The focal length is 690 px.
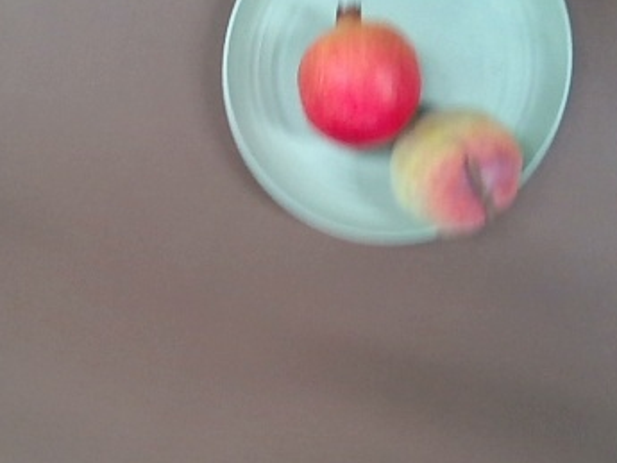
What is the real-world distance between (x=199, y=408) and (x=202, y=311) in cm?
8.0

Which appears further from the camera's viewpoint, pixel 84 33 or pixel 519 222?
pixel 519 222

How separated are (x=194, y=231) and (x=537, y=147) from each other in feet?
0.800

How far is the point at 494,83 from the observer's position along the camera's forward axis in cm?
48.0

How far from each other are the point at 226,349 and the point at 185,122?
173mm

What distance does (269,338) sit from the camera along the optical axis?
52.2cm

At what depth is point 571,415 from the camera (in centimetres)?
53.7

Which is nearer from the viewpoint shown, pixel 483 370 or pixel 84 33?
pixel 84 33

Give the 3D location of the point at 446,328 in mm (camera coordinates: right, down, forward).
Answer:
(101, 71, 521)

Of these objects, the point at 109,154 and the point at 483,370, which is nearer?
the point at 109,154

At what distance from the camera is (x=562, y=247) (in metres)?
0.509

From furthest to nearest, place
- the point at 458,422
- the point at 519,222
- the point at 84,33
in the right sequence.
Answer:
the point at 458,422, the point at 519,222, the point at 84,33

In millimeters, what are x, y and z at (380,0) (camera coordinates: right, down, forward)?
(47, -154, 468)

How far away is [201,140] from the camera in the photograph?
19.27 inches

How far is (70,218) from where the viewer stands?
0.500 metres

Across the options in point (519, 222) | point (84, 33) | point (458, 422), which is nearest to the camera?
point (84, 33)

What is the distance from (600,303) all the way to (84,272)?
1.243ft

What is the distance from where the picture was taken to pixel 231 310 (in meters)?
0.517

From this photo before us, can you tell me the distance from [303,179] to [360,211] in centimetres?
4.6

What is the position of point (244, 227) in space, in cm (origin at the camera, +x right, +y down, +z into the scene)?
(-4.8, -0.3, 50.3)

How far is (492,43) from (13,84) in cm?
33.3

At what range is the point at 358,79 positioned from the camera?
410 mm

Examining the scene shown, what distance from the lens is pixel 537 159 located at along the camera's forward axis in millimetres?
474
